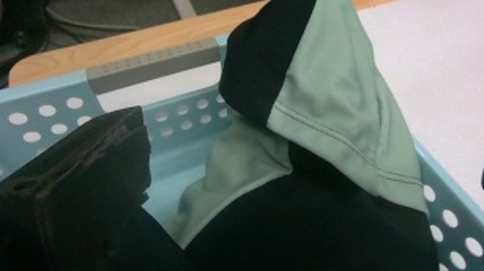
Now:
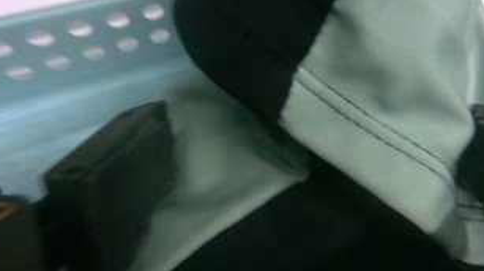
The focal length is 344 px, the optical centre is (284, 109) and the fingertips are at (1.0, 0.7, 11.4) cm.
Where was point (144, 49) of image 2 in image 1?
[213, 122]
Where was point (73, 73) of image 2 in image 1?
[174, 139]
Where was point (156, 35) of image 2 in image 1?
[221, 112]
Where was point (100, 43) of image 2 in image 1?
[191, 118]
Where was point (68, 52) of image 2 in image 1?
[173, 125]
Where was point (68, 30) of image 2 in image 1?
[176, 111]
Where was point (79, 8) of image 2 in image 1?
[185, 98]
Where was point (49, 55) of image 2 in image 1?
[164, 128]
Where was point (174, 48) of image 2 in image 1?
[229, 119]
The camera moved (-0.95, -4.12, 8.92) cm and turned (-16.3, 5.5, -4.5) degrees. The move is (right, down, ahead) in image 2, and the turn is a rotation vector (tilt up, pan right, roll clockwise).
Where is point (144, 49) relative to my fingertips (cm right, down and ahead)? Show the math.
Match in image 1: (213, 122)
Lens distortion: small
Without the rotation = (213, 122) rotated by (16.3, -5.5, 4.5) degrees = (178, 14)
Parallax in y = 14 - 49 = -35 px
Pixels from centre = 14 - 109 = -95 px
Depth = (focal length * move down - pixels from centre * move ahead) / parallax = (344 * (-4.12) - (-95) * 8.92) / (-35) = (-1417.28 - (-847.4)) / (-35) = -569.88 / (-35) = 16.3 cm
Right of the camera = (x - centre x) * depth / focal length = (144 - 284) * 16.3 / 344 = -6.6 cm
Down from the camera = (y - centre y) * depth / focal length = (49 - 109) * 16.3 / 344 = -2.8 cm
From the fingertips = (right, down, depth) - fingertips = (-6.6, -2.8, 16.3) - (1.0, 0.7, 11.4) = (-7.6, -3.5, 4.9) cm
Between the fingers? no
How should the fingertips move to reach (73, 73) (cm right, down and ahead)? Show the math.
Match in image 1: (174, 139)
Lens distortion: small
Without the rotation = (174, 139) rotated by (16.3, -5.5, 4.5) degrees = (135, 29)
Parallax in x = 135 - 73 = 62 px
Pixels from centre = 135 - 284 = -149 px
Depth = (focal length * move right - pixels from centre * move ahead) / parallax = (344 * (-0.95) - (-149) * 8.92) / 62 = (-326.8 - (-1329.08)) / 62 = 1002.28 / 62 = 16.2 cm
Right of the camera = (x - centre x) * depth / focal length = (73 - 284) * 16.2 / 344 = -9.9 cm
Down from the camera = (y - centre y) * depth / focal length = (73 - 109) * 16.2 / 344 = -1.7 cm
From the fingertips = (right, down, depth) - fingertips = (-9.9, -1.7, 16.2) - (1.0, 0.7, 11.4) = (-10.9, -2.4, 4.8) cm
Between the fingers? no
